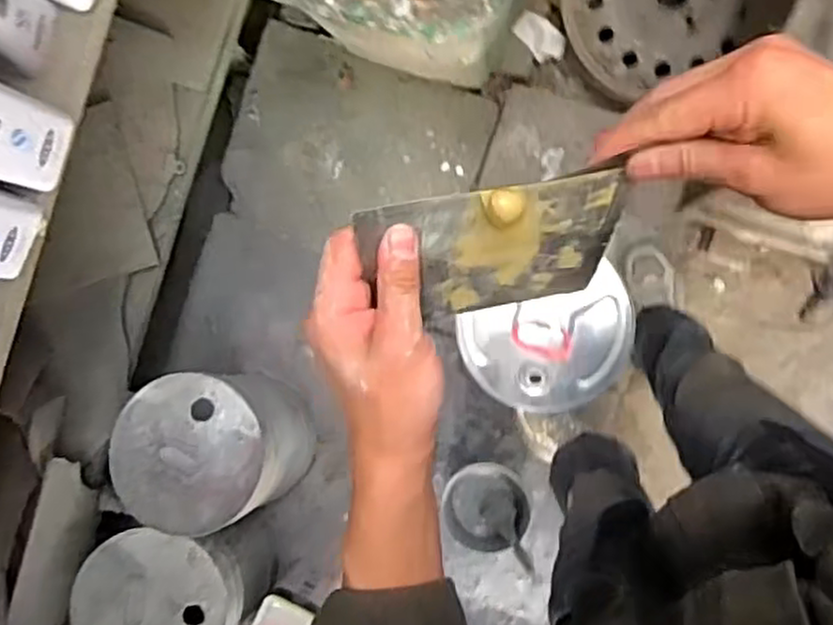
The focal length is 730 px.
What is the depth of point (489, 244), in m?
0.37
